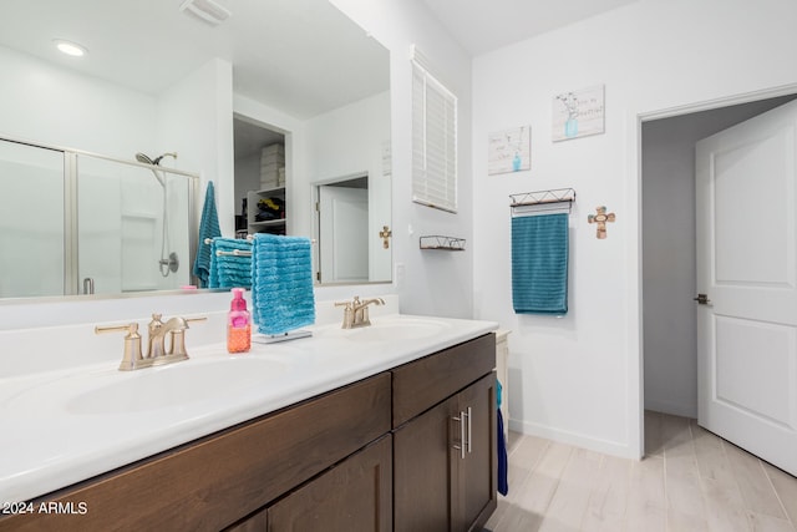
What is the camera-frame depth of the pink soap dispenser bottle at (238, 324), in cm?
104.2
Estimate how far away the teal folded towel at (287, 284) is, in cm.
119.6
